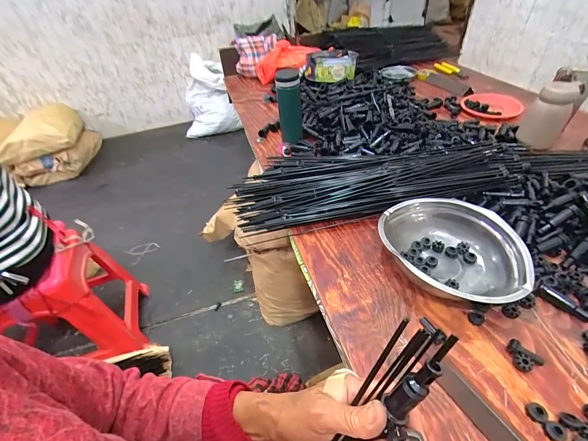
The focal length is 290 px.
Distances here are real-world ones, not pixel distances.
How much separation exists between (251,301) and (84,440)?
47.34 inches

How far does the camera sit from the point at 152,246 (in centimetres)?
171.7

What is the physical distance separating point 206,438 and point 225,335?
40.66 inches

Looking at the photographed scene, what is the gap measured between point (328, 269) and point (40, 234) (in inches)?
36.53

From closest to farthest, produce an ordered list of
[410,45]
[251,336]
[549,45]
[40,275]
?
[40,275]
[251,336]
[410,45]
[549,45]

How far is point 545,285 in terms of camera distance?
443 mm

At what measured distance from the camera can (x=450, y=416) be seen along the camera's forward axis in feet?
1.111

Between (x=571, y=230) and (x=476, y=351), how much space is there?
30.6 cm

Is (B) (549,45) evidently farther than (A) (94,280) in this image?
Yes

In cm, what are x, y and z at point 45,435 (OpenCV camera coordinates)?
(-14.9, 12.9, 17.6)

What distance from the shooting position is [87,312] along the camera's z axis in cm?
96.5

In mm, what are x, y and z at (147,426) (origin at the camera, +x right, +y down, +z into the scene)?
(-151, 212, 301)

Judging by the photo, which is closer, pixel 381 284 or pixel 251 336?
pixel 381 284

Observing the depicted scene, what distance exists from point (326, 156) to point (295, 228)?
0.719ft

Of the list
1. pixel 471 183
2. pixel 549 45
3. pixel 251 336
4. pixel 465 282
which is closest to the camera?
pixel 465 282

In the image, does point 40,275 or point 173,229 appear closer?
point 40,275

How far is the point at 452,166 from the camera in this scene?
1.916 ft

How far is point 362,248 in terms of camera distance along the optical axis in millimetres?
538

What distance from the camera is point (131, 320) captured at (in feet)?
4.149

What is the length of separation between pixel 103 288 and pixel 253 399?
4.998 feet

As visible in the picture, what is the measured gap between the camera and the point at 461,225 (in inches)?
20.10

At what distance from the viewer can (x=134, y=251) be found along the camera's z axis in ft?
5.558

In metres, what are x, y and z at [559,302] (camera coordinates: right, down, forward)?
(0.385, 0.118, 0.423)
